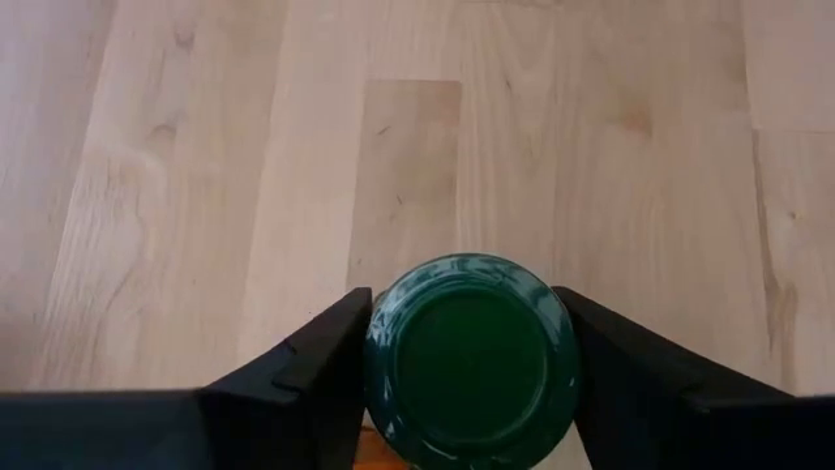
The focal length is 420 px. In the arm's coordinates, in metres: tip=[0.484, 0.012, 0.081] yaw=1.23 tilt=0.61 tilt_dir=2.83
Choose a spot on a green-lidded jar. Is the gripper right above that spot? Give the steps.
Green-lidded jar: at (471, 359)
Where the gripper would land: (460, 313)
Gap right in the picture ≈ 0.001 m
Gap up in the picture ≈ -0.011 m
Picture right, in the arm's axes = (cos(yaw), sin(yaw)) = (cos(1.23), sin(1.23)) = (0.334, 0.942)
Picture up, in the arm's axes = (-sin(yaw), cos(yaw)) = (-0.942, 0.334)
Move = gap right * picture right + gap up * picture up = 0.001 * (0.334, 0.942) + (-0.011) * (-0.942, 0.334) = (0.011, -0.003) m
New position = tip + move = (0.484, 0.012) + (0.011, -0.003) = (0.495, 0.009) m
Length of the move = sqrt(0.011^2 + (-0.003)^2) = 0.011 m
Lined up (within 0.02 m)? 0.011 < 0.02, so yes
